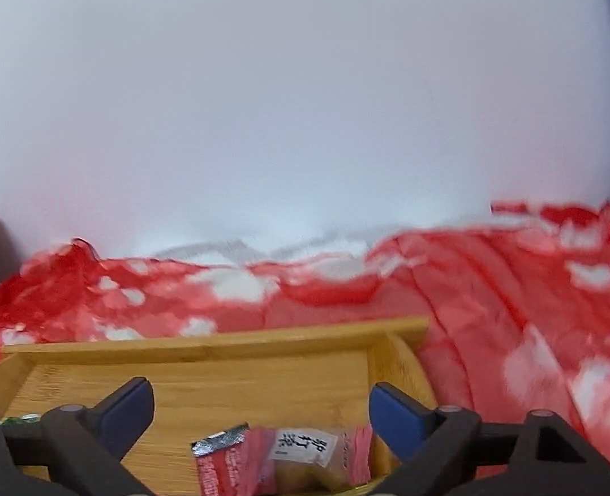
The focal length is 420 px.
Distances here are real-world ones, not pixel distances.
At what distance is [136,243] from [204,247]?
4.63 inches

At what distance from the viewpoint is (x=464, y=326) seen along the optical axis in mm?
297

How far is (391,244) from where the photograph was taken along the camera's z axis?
1.405 ft

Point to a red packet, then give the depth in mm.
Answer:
[220, 466], 200 mm

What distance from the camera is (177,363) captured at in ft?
0.97

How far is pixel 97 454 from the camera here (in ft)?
0.21

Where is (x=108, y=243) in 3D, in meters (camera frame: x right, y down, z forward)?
(-0.288, -0.011, 0.576)

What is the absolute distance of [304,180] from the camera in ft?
1.69

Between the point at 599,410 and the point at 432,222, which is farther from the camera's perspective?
the point at 432,222

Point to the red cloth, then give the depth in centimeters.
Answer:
(579, 347), 25.2 centimeters

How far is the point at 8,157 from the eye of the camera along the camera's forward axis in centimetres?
51.2

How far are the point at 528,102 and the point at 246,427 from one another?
0.47 m

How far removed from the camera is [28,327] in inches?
16.02

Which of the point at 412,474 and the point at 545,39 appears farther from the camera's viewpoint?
the point at 545,39

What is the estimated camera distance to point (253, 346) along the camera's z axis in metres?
0.29

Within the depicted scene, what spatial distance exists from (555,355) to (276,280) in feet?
0.84

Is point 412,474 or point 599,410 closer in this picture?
point 412,474

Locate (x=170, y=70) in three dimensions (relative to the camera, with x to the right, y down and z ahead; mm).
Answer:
(-154, -215, 454)

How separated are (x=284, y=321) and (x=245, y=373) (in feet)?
0.23
